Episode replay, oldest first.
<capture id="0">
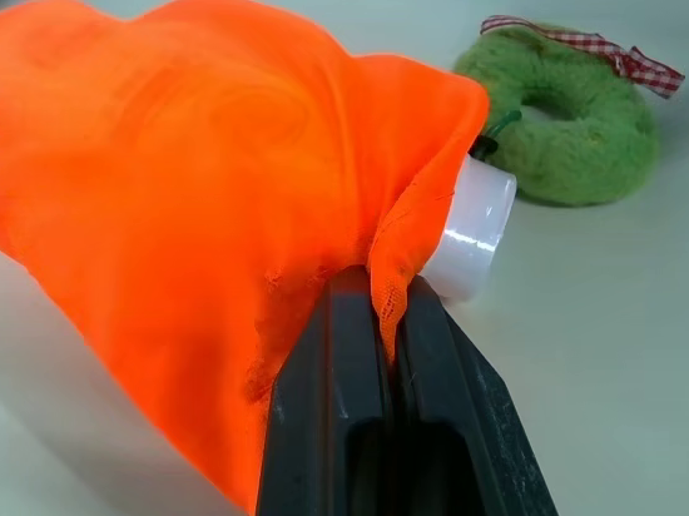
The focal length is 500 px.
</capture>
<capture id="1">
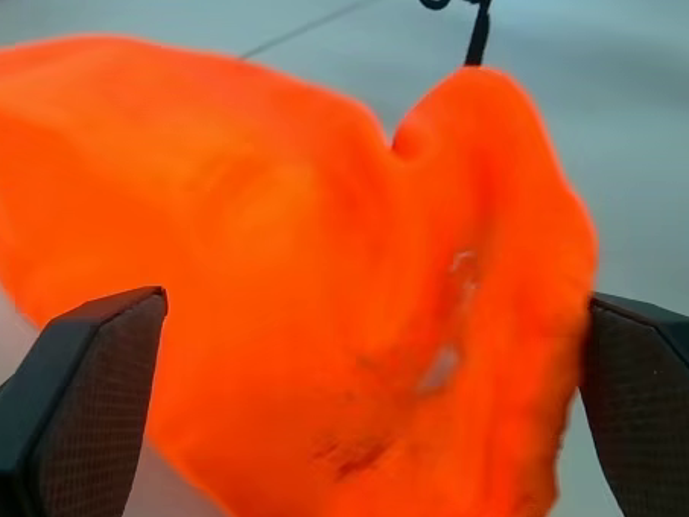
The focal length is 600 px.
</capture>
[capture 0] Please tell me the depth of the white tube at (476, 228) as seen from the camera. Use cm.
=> 11.4 cm
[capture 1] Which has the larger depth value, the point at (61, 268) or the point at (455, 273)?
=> the point at (61, 268)
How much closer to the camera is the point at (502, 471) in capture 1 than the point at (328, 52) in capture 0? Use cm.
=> 3.9 cm
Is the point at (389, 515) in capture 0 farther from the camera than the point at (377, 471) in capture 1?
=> nope
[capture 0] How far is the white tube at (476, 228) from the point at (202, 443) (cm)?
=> 7.5 cm
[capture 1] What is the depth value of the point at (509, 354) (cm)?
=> 9.3 cm
